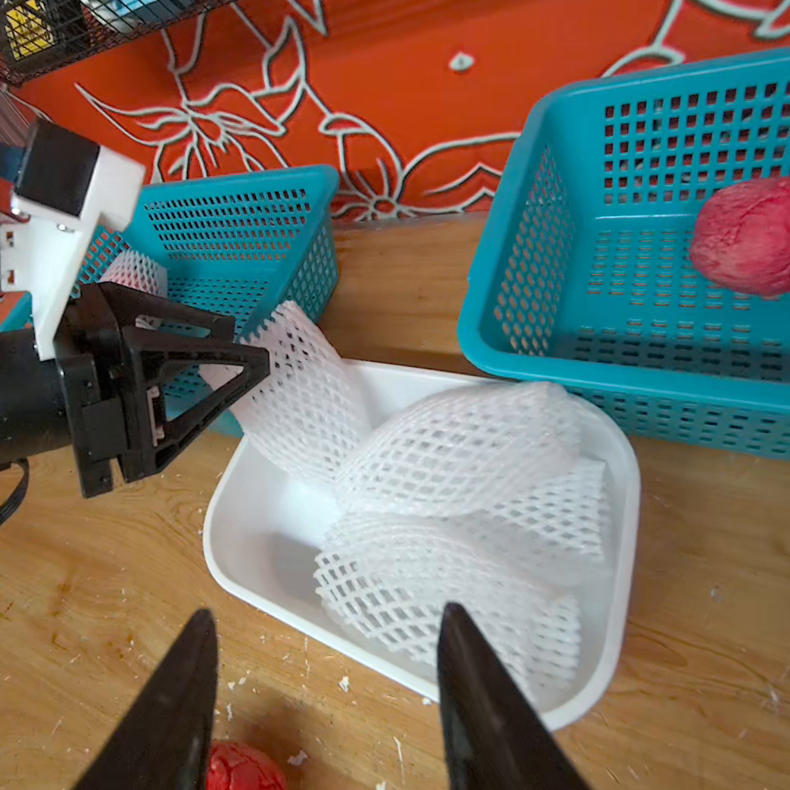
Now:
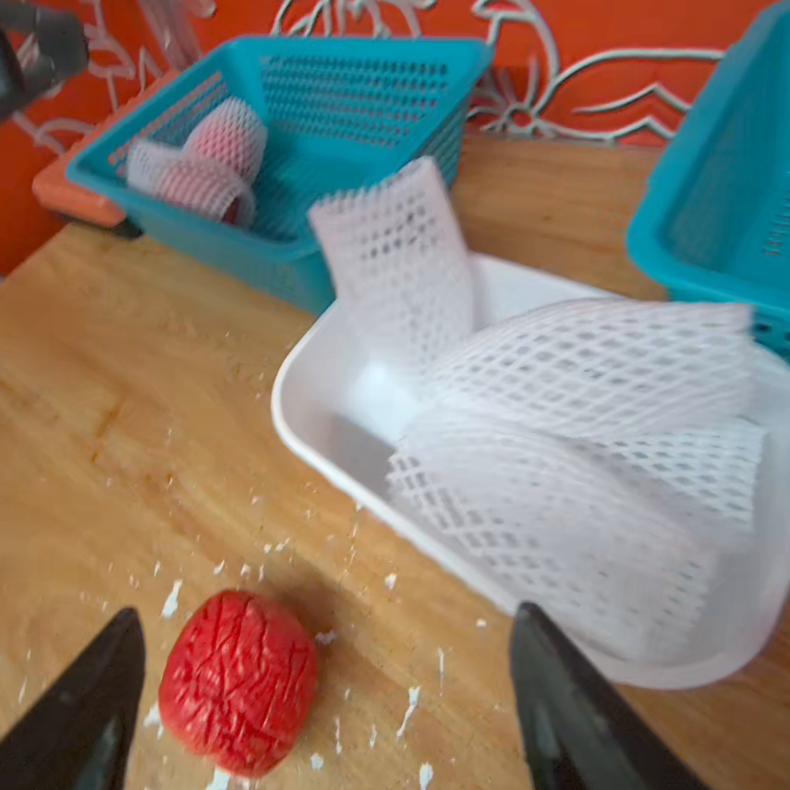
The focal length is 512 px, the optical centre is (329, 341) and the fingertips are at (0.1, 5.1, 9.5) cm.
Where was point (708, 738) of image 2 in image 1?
[621, 749]
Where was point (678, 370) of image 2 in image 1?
[516, 444]
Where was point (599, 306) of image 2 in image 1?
[447, 403]
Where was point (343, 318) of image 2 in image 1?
[255, 448]
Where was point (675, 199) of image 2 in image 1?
[489, 292]
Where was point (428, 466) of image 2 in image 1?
[349, 572]
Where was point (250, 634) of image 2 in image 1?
[218, 788]
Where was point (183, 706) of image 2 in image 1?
out of view
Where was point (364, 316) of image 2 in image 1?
[270, 445]
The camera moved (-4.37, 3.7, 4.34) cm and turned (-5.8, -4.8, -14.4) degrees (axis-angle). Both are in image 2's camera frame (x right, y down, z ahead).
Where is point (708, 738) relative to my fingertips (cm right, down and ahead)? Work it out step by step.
In image 1: (621, 749)
Lens distortion: small
Without the rotation = (621, 749) rotated by (5.8, 4.8, 14.4) degrees = (551, 746)
Shift in x = 551 - 708 = -157 px
Pixels from centre = 551 - 329 = 222 px
Depth = (focal length × move right - pixels from centre × move ahead) / shift = (512 × (-4.37) - 222 × 4.34) / (-157) = (-2237.44 - 963.48) / (-157) = -3200.92 / (-157) = 20.4 cm
Right of the camera ≈ 15.2 cm
Down from the camera ≈ 14.8 cm
From the fingertips = (right, down, depth) - fingertips = (15.2, 14.8, 20.4) - (0.1, 5.1, 9.5) = (15.1, 9.7, 10.9) cm
Between the fingers? no
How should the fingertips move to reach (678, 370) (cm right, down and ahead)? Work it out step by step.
In image 1: (516, 444)
Lens distortion: small
Without the rotation = (516, 444) rotated by (5.8, 4.8, 14.4) degrees = (536, 443)
Shift in x = 536 - 678 = -142 px
Pixels from centre = 536 - 329 = 207 px
Depth = (focal length × move right - pixels from centre × move ahead) / shift = (512 × (-4.37) - 207 × 4.34) / (-142) = (-2237.44 - 898.38) / (-142) = -3135.82 / (-142) = 22.1 cm
Right of the camera = (x - centre x) × depth / focal length = (678 - 329) × 22.1 / 512 = 15.1 cm
Down from the camera = (y - centre y) × depth / focal length = (370 - 341) × 22.1 / 512 = 1.3 cm
From the fingertips = (right, down, depth) - fingertips = (15.1, 1.3, 22.1) - (0.1, 5.1, 9.5) = (15.0, -3.8, 12.6) cm
Between the fingers? no
